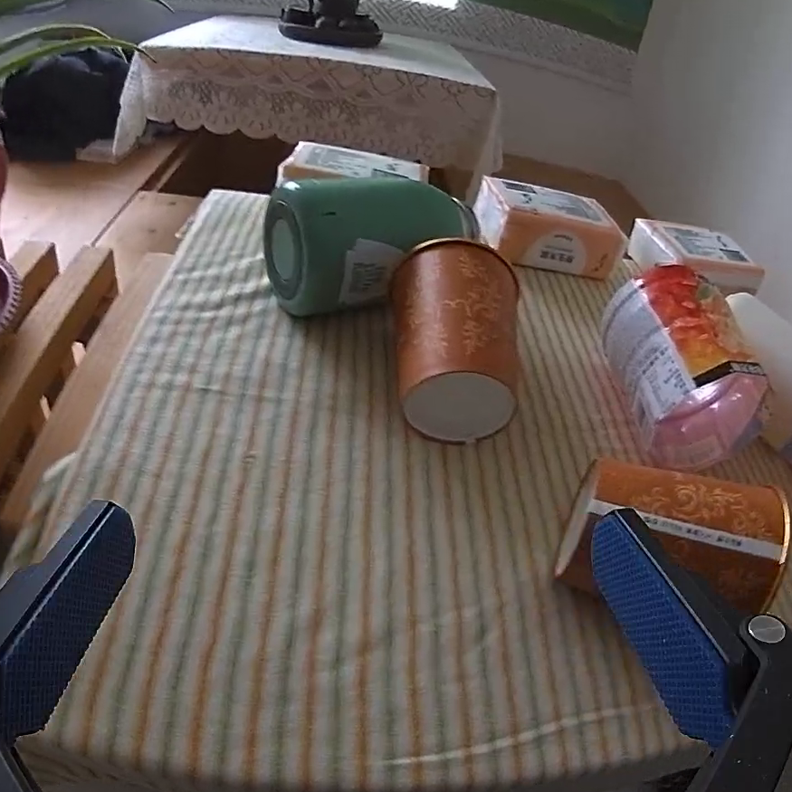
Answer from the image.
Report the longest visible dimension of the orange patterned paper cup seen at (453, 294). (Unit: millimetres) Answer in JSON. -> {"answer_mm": 105}
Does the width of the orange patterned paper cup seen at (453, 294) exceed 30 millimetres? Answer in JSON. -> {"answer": true}
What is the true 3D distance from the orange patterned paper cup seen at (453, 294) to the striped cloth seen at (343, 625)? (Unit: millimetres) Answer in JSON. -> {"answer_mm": 159}
